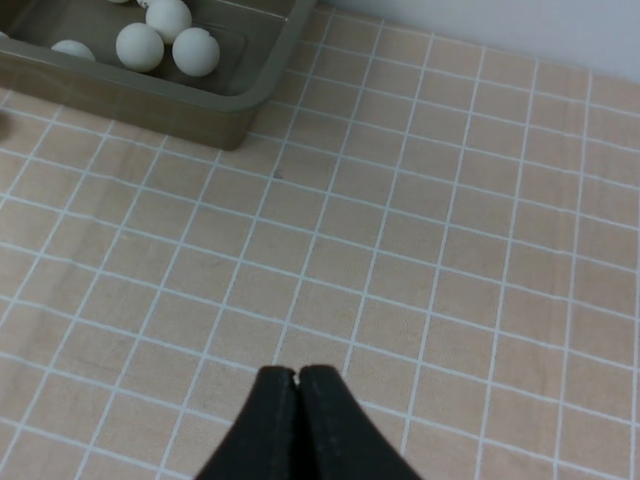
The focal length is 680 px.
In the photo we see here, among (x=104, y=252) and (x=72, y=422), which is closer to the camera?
(x=72, y=422)

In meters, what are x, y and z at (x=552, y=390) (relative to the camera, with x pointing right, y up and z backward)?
(0.156, -0.101, -0.470)

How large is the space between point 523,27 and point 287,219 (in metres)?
0.28

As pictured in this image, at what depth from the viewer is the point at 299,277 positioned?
498 mm

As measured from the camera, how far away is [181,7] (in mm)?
581

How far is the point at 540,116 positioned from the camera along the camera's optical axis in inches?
23.43

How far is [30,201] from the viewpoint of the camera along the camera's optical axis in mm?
512

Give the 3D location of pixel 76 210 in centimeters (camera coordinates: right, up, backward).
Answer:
(-18.8, 2.2, -51.2)

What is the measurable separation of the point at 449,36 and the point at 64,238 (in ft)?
1.27

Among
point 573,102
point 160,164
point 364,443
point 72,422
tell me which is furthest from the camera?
point 573,102

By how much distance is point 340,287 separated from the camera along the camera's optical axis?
1.627 ft

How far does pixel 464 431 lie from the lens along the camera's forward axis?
1.478 ft

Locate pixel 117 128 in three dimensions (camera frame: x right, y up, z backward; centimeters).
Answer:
(-16.9, 9.4, -55.6)

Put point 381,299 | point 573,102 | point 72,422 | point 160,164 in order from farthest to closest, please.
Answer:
point 573,102, point 160,164, point 381,299, point 72,422

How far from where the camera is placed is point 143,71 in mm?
578

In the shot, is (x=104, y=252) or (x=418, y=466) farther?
(x=104, y=252)

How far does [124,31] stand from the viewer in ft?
1.84

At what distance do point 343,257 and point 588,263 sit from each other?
0.599 feet

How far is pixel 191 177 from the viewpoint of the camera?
1.760 feet

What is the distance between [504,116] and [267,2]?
239 millimetres

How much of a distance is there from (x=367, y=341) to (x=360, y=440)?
15.41 inches

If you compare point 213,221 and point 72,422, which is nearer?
point 72,422

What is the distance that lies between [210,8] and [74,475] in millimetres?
431
